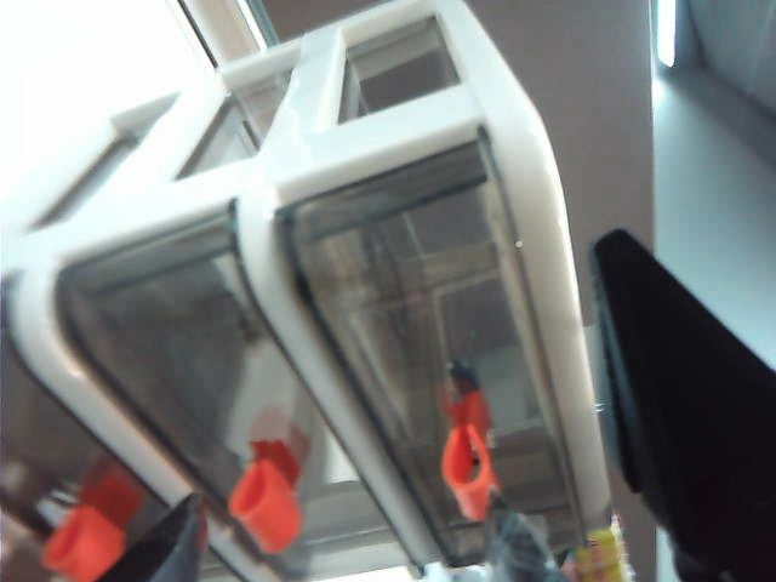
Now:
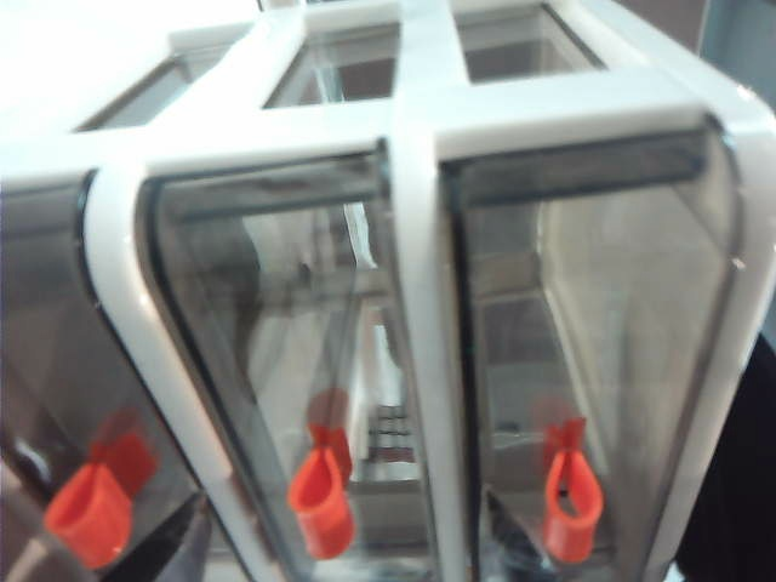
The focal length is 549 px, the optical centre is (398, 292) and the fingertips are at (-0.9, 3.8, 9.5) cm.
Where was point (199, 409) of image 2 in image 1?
[147, 446]
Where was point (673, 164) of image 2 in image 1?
[469, 170]
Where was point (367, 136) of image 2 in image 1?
[225, 198]
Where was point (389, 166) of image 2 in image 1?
[237, 222]
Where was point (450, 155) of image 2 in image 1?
[284, 203]
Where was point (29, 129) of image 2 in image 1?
out of view
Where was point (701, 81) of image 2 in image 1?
[493, 93]
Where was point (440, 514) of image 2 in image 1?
[384, 502]
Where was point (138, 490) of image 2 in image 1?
[128, 522]
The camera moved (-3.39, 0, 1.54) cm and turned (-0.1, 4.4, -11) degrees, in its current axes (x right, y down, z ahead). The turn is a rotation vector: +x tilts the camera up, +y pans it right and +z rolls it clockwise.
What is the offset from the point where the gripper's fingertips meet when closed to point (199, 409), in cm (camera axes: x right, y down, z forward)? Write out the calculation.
Match in image 1: (147, 446)
Lens distortion: small
Without the rotation = (147, 446) rotated by (0.1, -4.4, 11) degrees = (68, 394)
Shift in x = 68 - 199 = -131 px
Pixels from centre = 68 - 398 = -330 px
Depth = (focal length * move right - pixels from centre * move ahead) / shift = (549 * (-3.39) - (-330) * 1.54) / (-131) = (-1861.11 - (-508.2)) / (-131) = -1352.91 / (-131) = 10.3 cm
Right of the camera = (x - centre x) * depth / focal length = (199 - 398) * 10.3 / 549 = -3.7 cm
Down from the camera = (y - centre y) * depth / focal length = (409 - 292) * 10.3 / 549 = 2.2 cm
From the fingertips = (right, down, depth) - fingertips = (-3.7, 2.2, 10.3) - (-0.9, 3.8, 9.5) = (-2.8, -1.6, 0.8) cm
Would closing now pinch that exact spot? maybe
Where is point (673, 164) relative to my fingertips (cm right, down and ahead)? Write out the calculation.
Match in image 1: (469, 170)
Lens distortion: small
Without the rotation = (469, 170) rotated by (0.1, -4.4, 11) degrees = (449, 182)
Shift in x = 449 - 673 = -224 px
Pixels from centre = 449 - 398 = 51 px
Depth = (focal length * move right - pixels from centre * move ahead) / shift = (549 * (-3.39) - 51 * 1.54) / (-224) = (-1861.11 - 78.54) / (-224) = -1939.65 / (-224) = 8.7 cm
Right of the camera = (x - centre x) * depth / focal length = (673 - 398) * 8.7 / 549 = 4.4 cm
Down from the camera = (y - centre y) * depth / focal length = (164 - 292) * 8.7 / 549 = -2.0 cm
From the fingertips = (right, down, depth) - fingertips = (4.4, -2.0, 8.7) - (-0.9, 3.8, 9.5) = (5.3, -5.8, -0.8) cm
Would closing now pinch that exact spot? no
